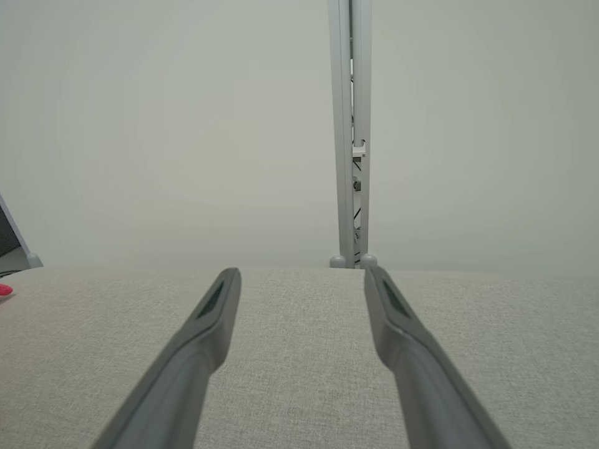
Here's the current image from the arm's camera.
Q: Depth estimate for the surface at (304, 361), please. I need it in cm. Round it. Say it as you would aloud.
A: Twenty-seven centimetres.
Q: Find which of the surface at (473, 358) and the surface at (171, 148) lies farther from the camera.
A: The surface at (171, 148).
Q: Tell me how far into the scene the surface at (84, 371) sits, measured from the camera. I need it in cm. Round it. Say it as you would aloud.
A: Twenty-eight centimetres.
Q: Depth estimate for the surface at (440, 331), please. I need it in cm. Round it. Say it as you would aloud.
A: Twenty-nine centimetres.
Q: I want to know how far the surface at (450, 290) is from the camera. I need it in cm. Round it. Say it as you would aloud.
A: Thirty-seven centimetres.
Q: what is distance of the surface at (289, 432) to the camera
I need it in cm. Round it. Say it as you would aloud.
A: Twenty-one centimetres.
